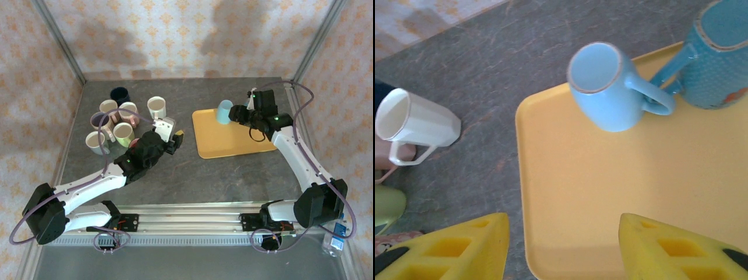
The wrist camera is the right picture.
Q: Compute the distance along the gripper's forward axis from the finger tips to the teal mug located at (719,64). Roughly is fine.
A: about 13 cm
Q: Tell me whether the teal mug located at (719,64) is left or right of the end effector.
A: right
Q: In the gripper frame, how far must I translate up or down so I'm aligned with the teal mug located at (719,64)? Roughly is fine.
A: up by 4 cm
